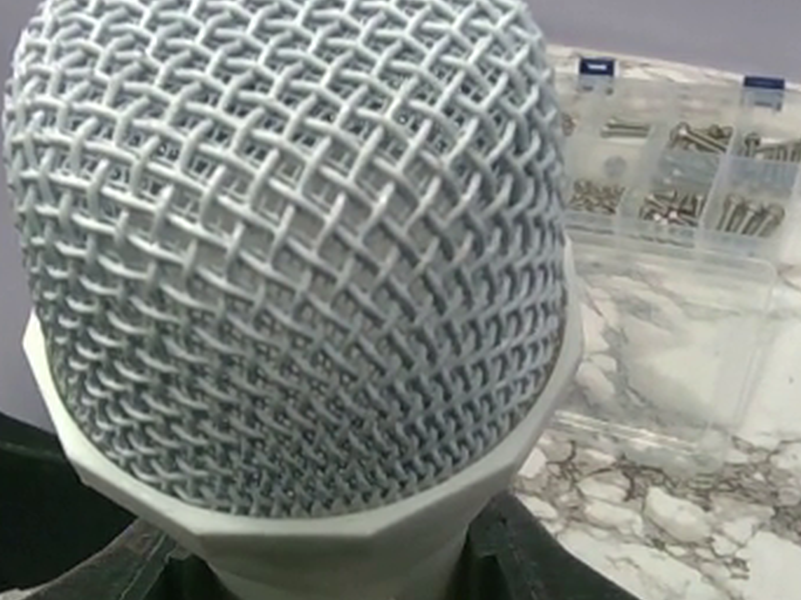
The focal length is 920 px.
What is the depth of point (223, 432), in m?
0.064
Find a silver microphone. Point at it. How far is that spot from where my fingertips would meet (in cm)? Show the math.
Where the fingertips would meet: at (345, 501), depth ≈ 14.9 cm
Silver microphone: at (279, 118), depth ≈ 5.5 cm
Forward = object depth − fingertip depth = 5.5 − 14.9 = -9.4 cm
Right of the fingertips ≈ 0.0 cm
Down from the fingertips ≈ -3.5 cm
Total distance = √(forward² + right² + down²) = √((-9.4)² + 0.0² + (-3.5)²) = 10.0 cm
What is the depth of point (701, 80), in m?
0.676
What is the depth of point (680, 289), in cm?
58.3
